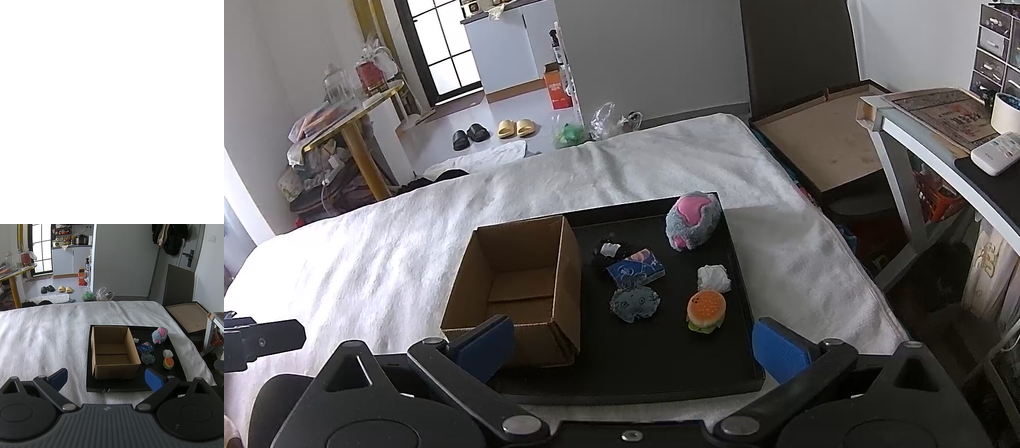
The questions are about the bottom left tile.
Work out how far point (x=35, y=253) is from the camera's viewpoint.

220.7 centimeters

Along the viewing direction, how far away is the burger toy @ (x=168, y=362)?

49.0 centimeters

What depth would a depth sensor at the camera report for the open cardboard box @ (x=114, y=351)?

52.9 centimeters

